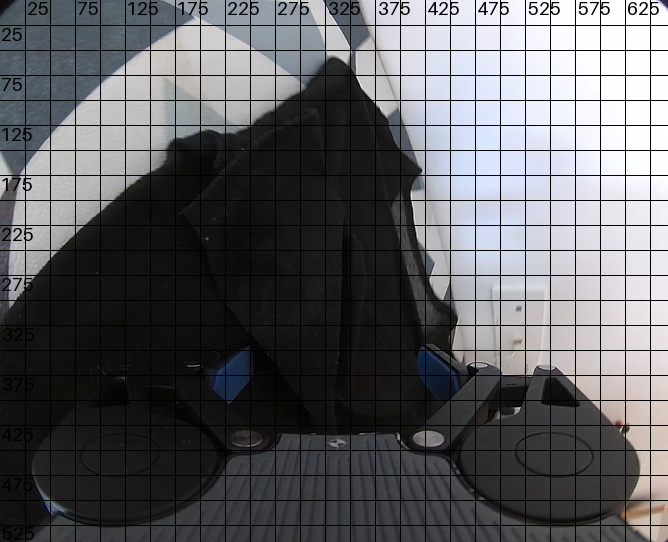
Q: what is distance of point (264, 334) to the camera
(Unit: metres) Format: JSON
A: {"estimate_m": 0.142}
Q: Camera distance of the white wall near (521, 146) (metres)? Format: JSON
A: {"estimate_m": 0.301}
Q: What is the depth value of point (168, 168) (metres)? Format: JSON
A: {"estimate_m": 0.113}
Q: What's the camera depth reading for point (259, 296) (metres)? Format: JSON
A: {"estimate_m": 0.143}
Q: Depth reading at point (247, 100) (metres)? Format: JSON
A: {"estimate_m": 0.153}
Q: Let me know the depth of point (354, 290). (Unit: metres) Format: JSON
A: {"estimate_m": 0.201}
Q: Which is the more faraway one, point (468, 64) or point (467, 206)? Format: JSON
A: {"estimate": "point (467, 206)"}
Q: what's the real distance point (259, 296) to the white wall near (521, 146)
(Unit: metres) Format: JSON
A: {"estimate_m": 0.344}
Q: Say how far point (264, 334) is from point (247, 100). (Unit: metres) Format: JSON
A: {"estimate_m": 0.129}
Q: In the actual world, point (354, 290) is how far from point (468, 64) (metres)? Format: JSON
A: {"estimate_m": 0.289}
